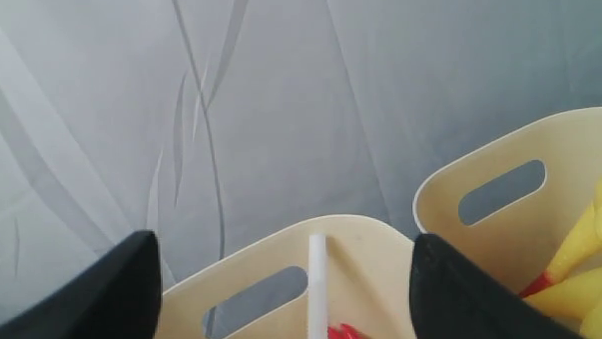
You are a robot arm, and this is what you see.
Q: move needed by the fingertips to reach the white tube at (316, 307), gripper frame
Report lengths in cm. Just the number. Positive means right and up and forward.
A: (2.0, -13.0, 14.1)
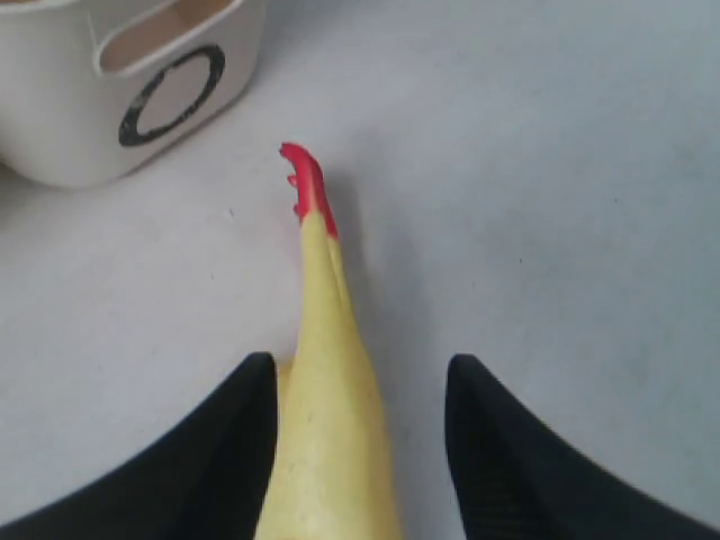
Q: move needed by the fingertips to reach the yellow chicken leg at (333, 394), gripper frame
Report lengths in cm. Just the number. Use signs: + is right and up and forward.
A: (-1.1, -5.8, 8.0)
